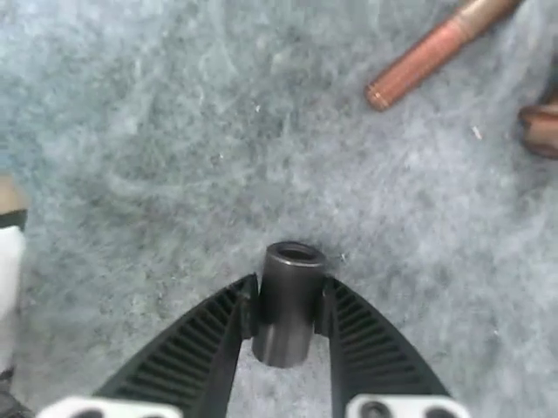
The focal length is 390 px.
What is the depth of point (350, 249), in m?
0.12
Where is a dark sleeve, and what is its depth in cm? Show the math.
Location: (289, 283)
Endpoints: (278, 366), (299, 242)
Apparent span = √((299 − 278)² + (366 − 242)²) = 126 px
True span ≈ 3.7 cm
Distance from the camera = focal length × true span / apparent span = 390 × 3.7 / 126 = 11.5 cm
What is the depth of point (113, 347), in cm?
13.8
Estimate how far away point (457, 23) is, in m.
0.10
